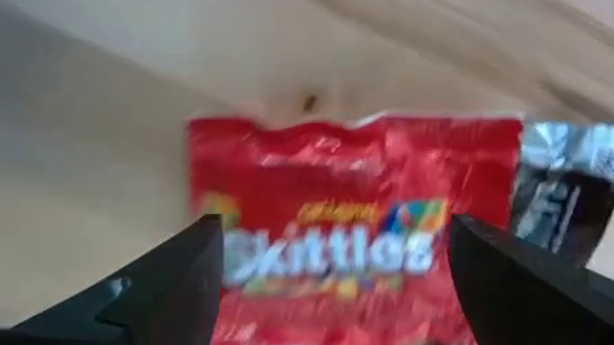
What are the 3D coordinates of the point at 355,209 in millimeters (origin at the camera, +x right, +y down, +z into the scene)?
(13, 10, 121)

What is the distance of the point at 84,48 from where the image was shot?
0.388 feet

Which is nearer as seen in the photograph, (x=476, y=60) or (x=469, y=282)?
(x=469, y=282)

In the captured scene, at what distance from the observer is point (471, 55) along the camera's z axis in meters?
0.122

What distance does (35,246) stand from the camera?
139 millimetres

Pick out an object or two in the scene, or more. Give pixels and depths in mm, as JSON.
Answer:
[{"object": "dark bar", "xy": [570, 185], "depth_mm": 119}, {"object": "red packet", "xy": [356, 247], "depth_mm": 124}]

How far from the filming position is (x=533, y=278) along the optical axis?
0.246 feet

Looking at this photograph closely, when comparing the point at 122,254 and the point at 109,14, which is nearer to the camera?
the point at 109,14

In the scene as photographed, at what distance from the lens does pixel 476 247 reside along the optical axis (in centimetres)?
9.2

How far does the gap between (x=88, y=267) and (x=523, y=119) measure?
139 millimetres

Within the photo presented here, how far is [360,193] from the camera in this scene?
119 mm

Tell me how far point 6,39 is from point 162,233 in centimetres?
6.8

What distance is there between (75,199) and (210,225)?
0.062 metres

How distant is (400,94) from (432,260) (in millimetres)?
47

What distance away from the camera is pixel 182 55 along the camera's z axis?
0.119m

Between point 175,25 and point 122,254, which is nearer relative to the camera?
point 175,25

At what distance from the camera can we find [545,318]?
0.237ft

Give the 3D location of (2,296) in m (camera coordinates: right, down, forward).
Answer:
(-0.100, 0.040, 0.146)
